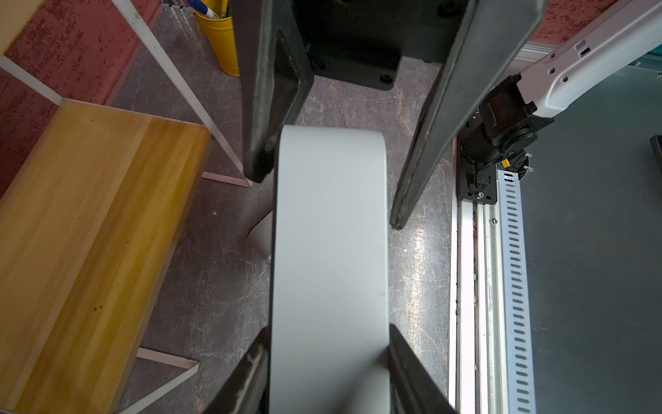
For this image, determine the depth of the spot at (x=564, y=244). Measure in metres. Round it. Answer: Estimated at 0.42 m.
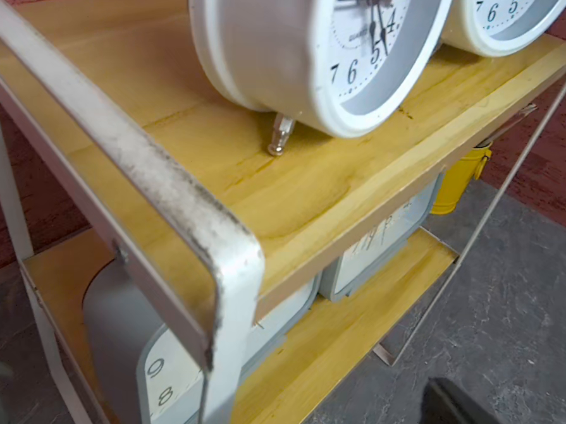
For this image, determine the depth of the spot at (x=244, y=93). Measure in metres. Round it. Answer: Estimated at 0.14 m.
